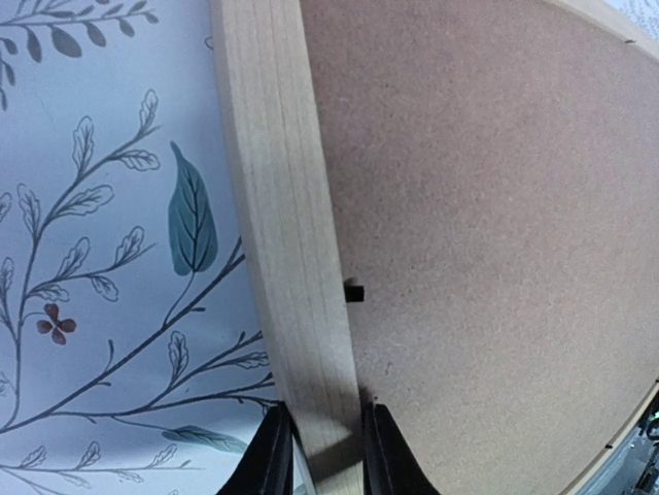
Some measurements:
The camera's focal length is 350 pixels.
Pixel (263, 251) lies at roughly 7.2 cm from the camera.
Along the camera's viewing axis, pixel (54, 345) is 7.7 cm out.
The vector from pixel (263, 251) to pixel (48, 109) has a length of 7.3 cm.
